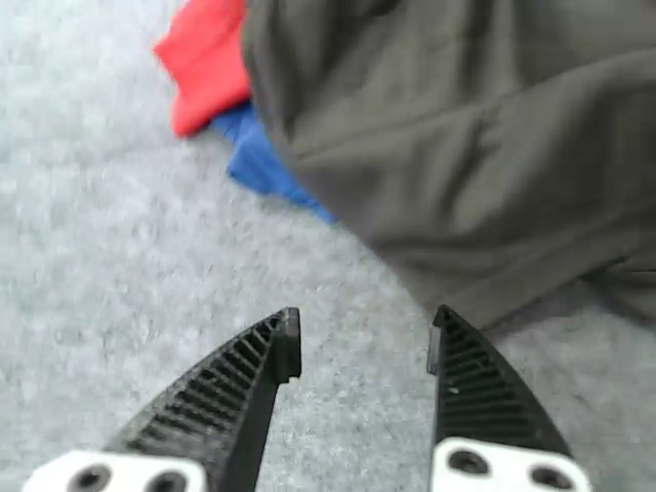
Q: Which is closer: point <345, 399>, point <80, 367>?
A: point <345, 399>
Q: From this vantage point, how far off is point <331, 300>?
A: roughly 194 mm
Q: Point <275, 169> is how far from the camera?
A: roughly 206 mm
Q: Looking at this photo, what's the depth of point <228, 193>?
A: roughly 222 mm
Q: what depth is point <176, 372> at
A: roughly 198 mm
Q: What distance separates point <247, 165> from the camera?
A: roughly 203 mm
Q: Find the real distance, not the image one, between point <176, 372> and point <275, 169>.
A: roughly 96 mm
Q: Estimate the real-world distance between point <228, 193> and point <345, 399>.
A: roughly 108 mm
